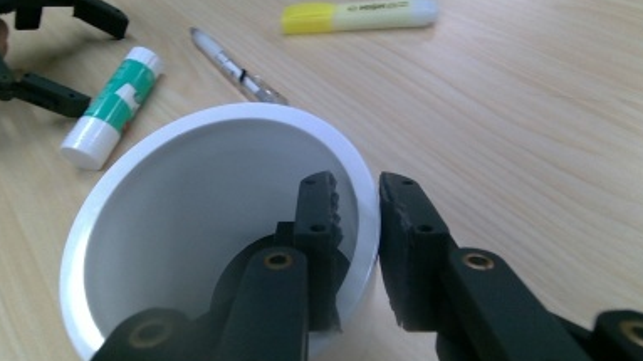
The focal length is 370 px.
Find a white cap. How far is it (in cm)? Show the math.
Position in the image: (93, 138)
Endpoints: (76, 163), (104, 121)
Apparent size = √((104 − 76)² + (163 − 121)²) = 50 px
Physical size ≈ 3.2 cm
Depth = focal length × physical size / apparent size = 370 × 3.2 / 50 = 23.7 cm
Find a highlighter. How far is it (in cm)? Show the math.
Position in the image: (402, 12)
Endpoints: (280, 19), (436, 11)
Apparent size = √((436 − 280)² + (19 − 11)²) = 156 px
Physical size ≈ 11.9 cm
Depth = focal length × physical size / apparent size = 370 × 11.9 / 156 = 28.2 cm
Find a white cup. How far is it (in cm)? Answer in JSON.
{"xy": [193, 195], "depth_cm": 13.4}
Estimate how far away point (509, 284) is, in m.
0.06
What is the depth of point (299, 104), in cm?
25.0
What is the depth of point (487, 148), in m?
0.21
